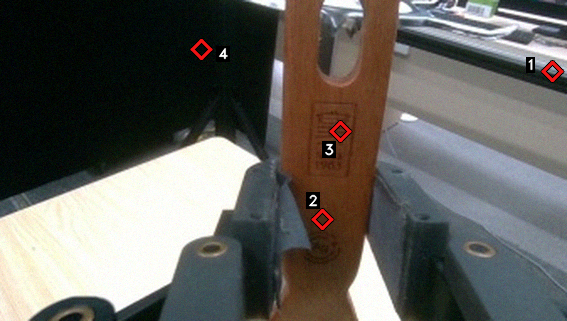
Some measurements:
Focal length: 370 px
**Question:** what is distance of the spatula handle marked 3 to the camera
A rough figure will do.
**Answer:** 9 cm

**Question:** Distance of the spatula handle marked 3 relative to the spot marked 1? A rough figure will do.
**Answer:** 95 cm

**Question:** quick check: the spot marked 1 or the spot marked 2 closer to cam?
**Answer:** the spot marked 2

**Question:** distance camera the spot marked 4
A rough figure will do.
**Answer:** 132 cm

